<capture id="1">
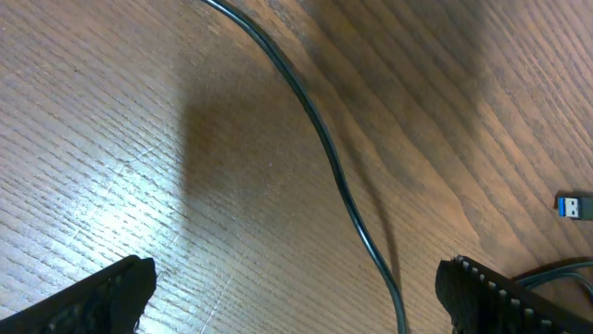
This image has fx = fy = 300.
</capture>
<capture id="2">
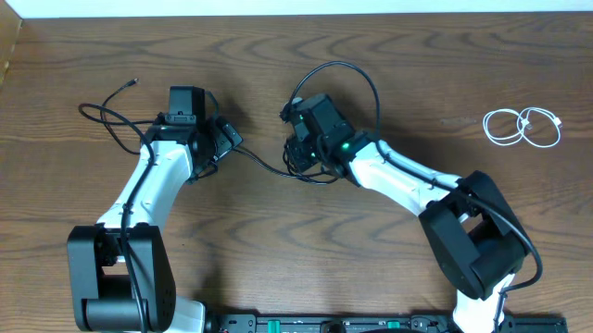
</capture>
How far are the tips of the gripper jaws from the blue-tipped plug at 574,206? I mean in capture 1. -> The blue-tipped plug at 574,206 is located 203 mm from the end effector's fingertips.
